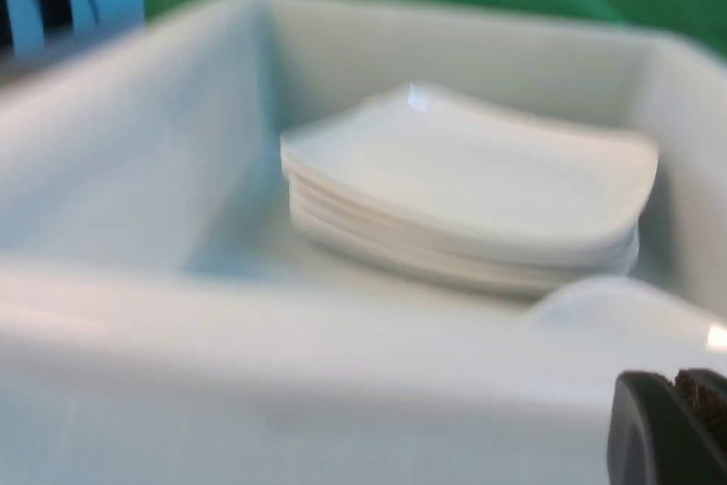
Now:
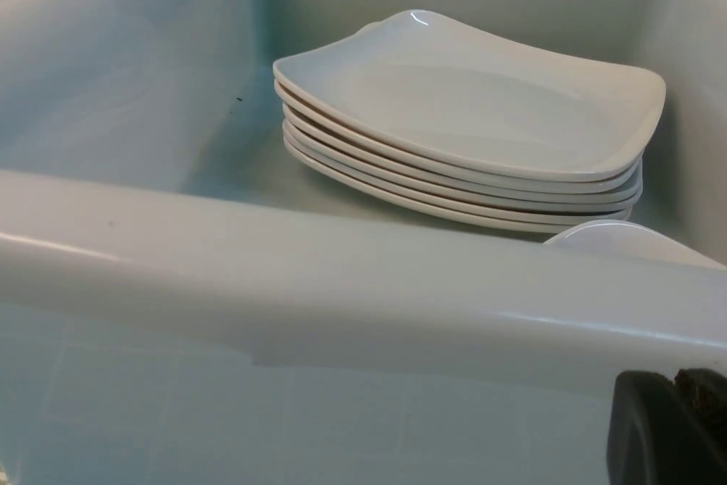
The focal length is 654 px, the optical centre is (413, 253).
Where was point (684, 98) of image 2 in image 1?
[677, 163]
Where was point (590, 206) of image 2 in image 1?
[586, 270]
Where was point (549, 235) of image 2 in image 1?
[547, 298]
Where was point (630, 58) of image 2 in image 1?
[624, 122]
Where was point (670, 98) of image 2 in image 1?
[663, 164]
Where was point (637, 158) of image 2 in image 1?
[631, 222]
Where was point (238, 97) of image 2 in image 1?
[247, 165]
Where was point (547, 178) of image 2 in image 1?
[543, 244]
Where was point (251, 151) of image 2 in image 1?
[259, 218]
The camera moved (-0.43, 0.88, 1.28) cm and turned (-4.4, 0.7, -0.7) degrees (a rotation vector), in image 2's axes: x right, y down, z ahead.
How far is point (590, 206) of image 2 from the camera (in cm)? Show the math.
In image 1: (586, 270)
Lens distortion: small
Corrected for the turn = (586, 270) rotated by (4.4, -0.7, 0.7) degrees = (578, 222)
Shift in y = 222 - 206 = 16 px
Pixels from centre = 222 - 253 = -31 px
Depth = (focal length · move down - pixels from centre · move ahead) / shift = (654 · 0.88 - (-31) · 1.28) / 16 = (575.52 - (-39.68)) / 16 = 615.2 / 16 = 38.5 cm
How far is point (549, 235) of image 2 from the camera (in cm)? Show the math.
In image 1: (547, 298)
Lens distortion: small
Corrected for the turn = (547, 298) rotated by (4.4, -0.7, 0.7) degrees = (538, 249)
Shift in y = 249 - 235 = 14 px
Pixels from centre = 249 - 253 = -4 px
Depth = (focal length · move down - pixels from centre · move ahead) / shift = (654 · 0.88 - (-4) · 1.28) / 14 = (575.52 - (-5.12)) / 14 = 580.64 / 14 = 41.5 cm
